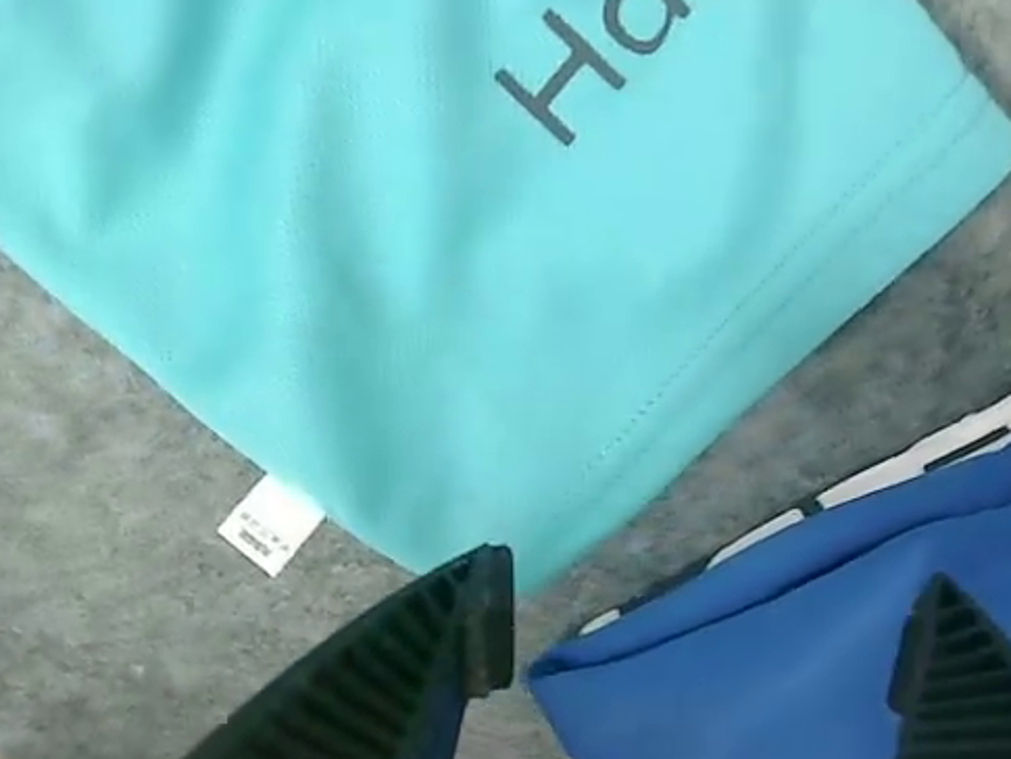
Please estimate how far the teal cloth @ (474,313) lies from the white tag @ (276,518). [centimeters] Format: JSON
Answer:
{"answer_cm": 6.5}
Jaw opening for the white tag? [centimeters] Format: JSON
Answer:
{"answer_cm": 1.6}
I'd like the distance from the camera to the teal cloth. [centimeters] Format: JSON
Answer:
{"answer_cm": 19.6}
